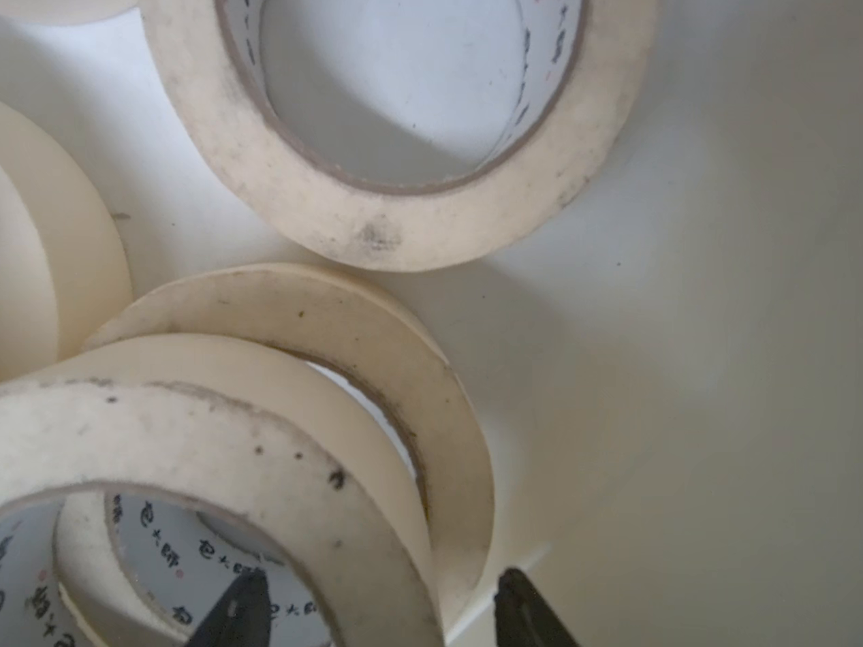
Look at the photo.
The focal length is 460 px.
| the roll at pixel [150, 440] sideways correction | 3.7 cm to the left |
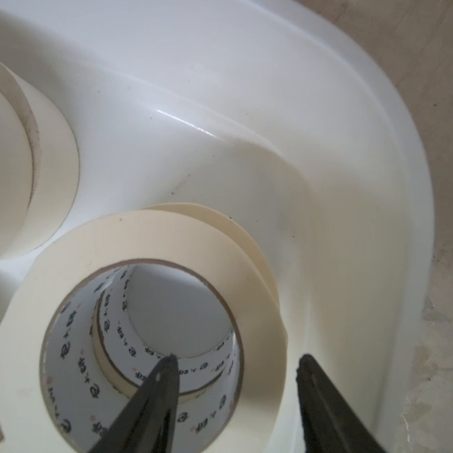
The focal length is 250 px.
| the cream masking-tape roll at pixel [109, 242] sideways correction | 5.0 cm to the left |
